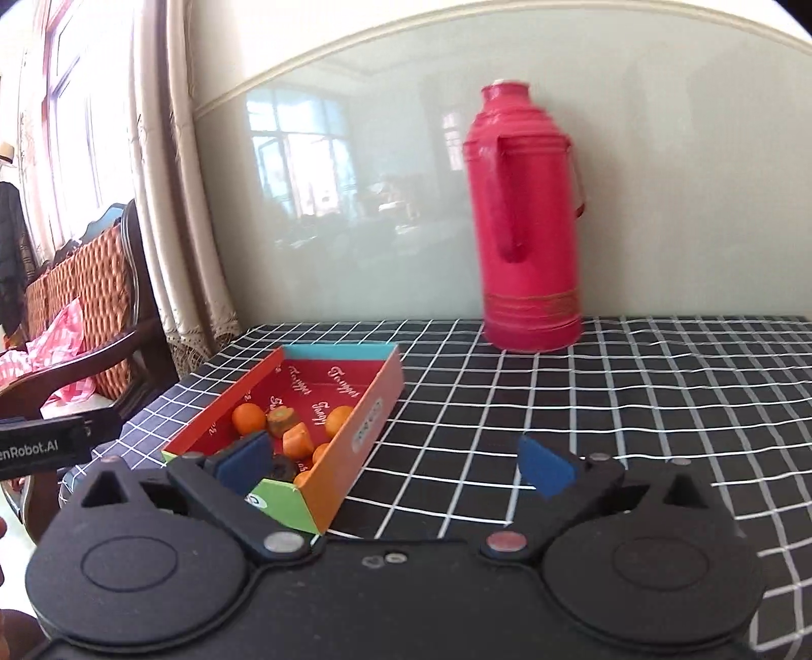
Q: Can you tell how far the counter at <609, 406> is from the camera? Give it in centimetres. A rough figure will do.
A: around 34 centimetres
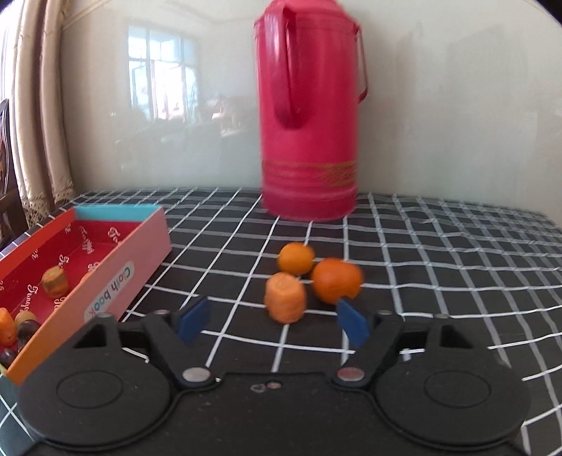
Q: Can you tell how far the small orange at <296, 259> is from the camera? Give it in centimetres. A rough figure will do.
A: around 23 centimetres
